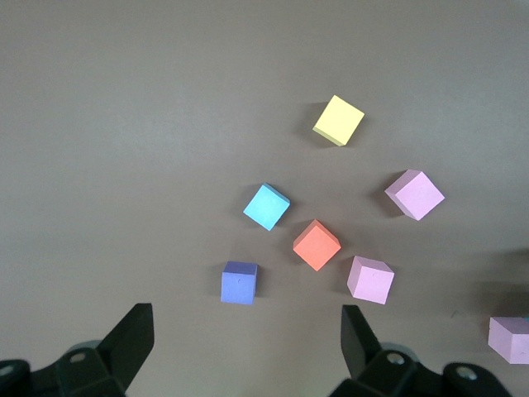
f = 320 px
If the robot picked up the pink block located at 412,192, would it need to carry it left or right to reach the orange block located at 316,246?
left
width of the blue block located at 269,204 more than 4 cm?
yes
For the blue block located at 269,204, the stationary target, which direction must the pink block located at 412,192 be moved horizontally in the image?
left
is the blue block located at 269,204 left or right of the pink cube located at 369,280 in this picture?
left
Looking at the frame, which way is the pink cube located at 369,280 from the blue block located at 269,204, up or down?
down
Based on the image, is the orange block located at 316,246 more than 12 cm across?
no
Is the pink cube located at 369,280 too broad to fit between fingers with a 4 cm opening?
yes
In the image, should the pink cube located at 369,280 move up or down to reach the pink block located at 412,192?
up
